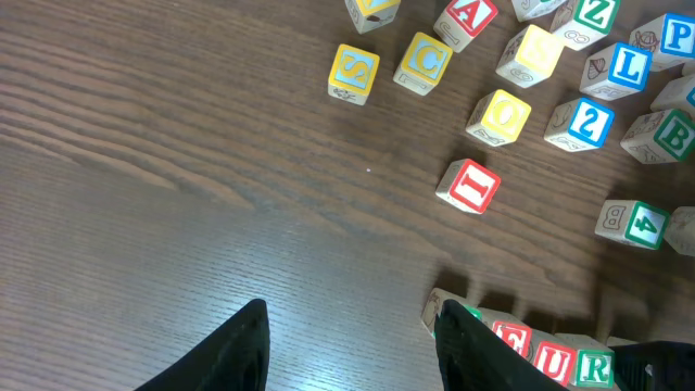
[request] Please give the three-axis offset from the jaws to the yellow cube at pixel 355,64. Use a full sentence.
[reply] The hand-frame displacement from the fingertips to the yellow cube at pixel 355,64 is 0.004 m right, 0.046 m up and 0.189 m forward.
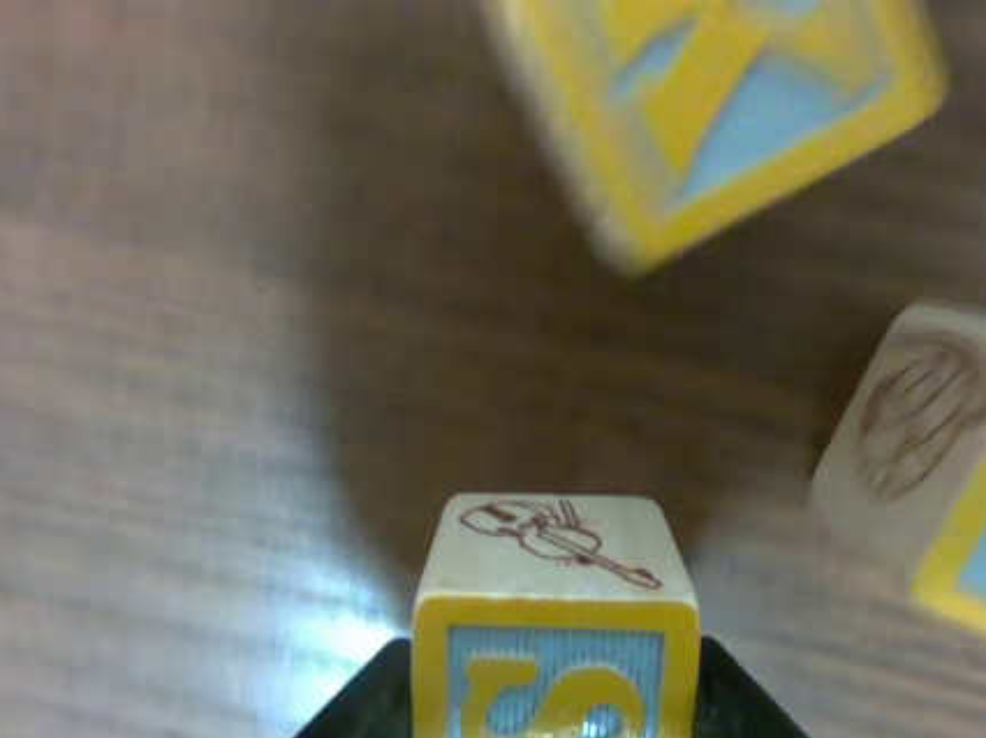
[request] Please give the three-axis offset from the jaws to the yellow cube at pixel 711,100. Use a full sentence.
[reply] The hand-frame displacement from the fingertips to the yellow cube at pixel 711,100 is 0.016 m right, 0.068 m up and 0.001 m back.
